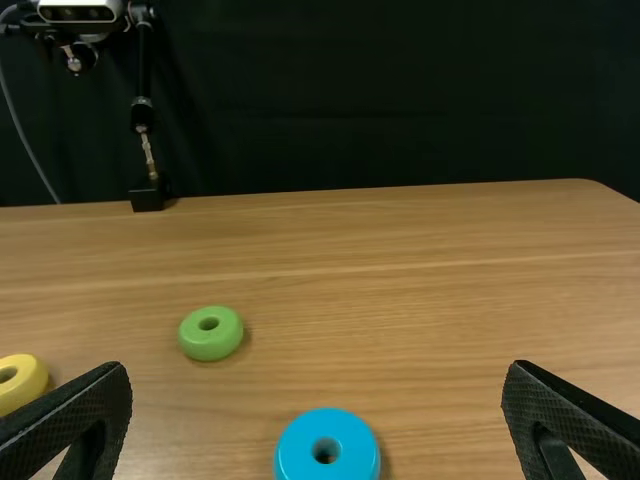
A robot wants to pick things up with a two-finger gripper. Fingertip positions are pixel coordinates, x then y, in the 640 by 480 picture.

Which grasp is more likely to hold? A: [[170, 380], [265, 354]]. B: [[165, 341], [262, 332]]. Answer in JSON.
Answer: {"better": "B", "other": "misses"}

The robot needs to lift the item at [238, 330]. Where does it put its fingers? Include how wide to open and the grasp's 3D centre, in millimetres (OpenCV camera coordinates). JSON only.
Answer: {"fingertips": [[168, 351], [255, 327]], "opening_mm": 74, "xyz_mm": [-86, 83, 331]}

